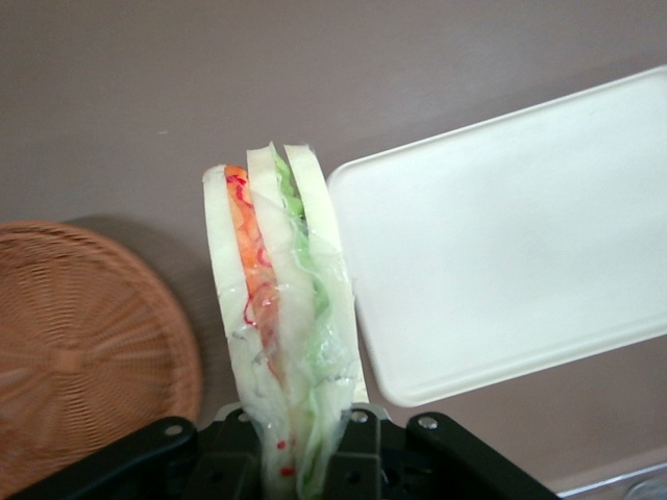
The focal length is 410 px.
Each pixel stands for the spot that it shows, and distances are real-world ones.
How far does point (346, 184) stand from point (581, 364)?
1.043ft

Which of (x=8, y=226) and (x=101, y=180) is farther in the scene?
(x=101, y=180)

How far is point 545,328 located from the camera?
0.428 meters

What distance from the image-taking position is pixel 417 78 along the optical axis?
399 millimetres

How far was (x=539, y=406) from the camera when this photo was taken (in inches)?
17.33

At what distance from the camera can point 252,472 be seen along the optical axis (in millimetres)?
95

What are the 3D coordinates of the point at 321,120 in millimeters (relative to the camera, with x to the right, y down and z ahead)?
(-15, -135, 404)

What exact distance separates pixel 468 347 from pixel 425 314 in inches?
2.34

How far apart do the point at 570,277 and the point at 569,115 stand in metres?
0.165

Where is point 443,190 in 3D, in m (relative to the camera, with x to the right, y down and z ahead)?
(0.109, -0.066, 0.410)

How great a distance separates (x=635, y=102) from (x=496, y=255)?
0.202 meters

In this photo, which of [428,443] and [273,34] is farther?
[273,34]

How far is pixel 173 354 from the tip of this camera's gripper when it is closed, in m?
0.293

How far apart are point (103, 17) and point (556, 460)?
0.662 meters

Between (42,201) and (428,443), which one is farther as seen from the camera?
(42,201)

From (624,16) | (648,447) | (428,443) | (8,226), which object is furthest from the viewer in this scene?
(648,447)

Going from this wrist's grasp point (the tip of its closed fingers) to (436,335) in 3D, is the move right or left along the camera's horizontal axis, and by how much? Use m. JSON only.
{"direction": "right", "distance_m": 0.118}

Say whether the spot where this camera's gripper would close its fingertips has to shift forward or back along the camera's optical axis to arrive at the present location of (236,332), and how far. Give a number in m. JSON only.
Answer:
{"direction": "back", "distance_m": 0.046}

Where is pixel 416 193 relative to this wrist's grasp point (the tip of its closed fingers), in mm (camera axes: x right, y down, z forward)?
(93, -116, 247)

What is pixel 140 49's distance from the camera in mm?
395

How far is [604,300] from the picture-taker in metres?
0.425

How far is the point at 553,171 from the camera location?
408mm

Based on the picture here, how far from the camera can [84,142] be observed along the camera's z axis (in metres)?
0.405

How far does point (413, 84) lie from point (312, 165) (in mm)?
297

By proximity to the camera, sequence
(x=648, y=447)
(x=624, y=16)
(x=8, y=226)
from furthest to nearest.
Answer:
(x=648, y=447), (x=624, y=16), (x=8, y=226)

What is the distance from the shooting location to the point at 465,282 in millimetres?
421

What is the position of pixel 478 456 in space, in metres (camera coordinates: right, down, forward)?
(0.035, 0.049, 0.098)
